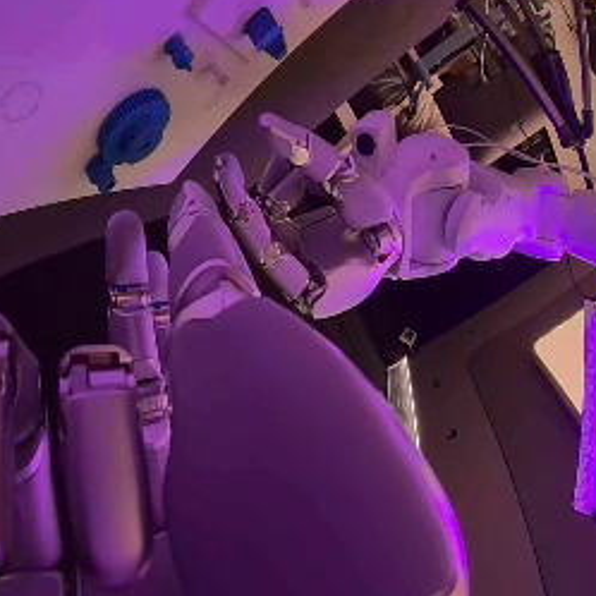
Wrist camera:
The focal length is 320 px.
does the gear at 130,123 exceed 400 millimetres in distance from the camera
no
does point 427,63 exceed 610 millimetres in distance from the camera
yes
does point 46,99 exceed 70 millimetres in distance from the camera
yes
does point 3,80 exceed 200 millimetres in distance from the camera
no
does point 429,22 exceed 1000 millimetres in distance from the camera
no
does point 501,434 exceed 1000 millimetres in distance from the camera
yes
